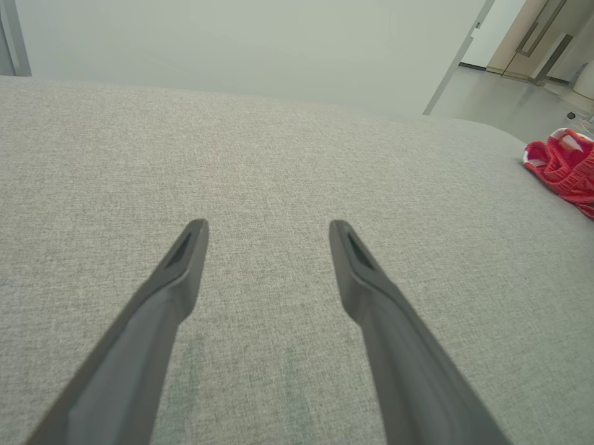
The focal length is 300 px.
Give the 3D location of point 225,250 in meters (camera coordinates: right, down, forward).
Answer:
(-0.041, 0.016, 0.170)

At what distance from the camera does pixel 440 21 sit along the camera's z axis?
26.49 inches

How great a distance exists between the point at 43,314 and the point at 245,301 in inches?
3.63

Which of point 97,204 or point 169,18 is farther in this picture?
point 169,18

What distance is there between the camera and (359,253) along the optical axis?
3.56 inches

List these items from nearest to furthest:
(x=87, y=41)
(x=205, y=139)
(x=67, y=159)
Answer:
1. (x=67, y=159)
2. (x=205, y=139)
3. (x=87, y=41)

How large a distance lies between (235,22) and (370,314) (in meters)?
0.62

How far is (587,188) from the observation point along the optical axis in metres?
0.34

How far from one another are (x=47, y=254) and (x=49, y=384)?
6.3 centimetres

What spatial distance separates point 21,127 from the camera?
194 mm

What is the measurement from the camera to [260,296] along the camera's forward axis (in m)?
0.16

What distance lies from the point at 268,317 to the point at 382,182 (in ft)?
0.55

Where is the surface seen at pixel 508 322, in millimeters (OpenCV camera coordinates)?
(135, 64, 208)

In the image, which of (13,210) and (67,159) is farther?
(67,159)

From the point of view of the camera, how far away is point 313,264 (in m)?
0.18

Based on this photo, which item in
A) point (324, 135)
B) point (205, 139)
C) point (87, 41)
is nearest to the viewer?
point (205, 139)

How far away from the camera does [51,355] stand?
111 mm

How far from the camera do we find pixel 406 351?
66 mm

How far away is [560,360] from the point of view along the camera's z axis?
0.677 ft

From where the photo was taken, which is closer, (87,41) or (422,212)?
(422,212)

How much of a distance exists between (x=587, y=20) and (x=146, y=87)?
4.09 meters

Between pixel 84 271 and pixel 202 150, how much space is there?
128 millimetres

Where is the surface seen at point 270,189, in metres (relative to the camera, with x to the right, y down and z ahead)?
(-0.019, -0.024, 0.219)
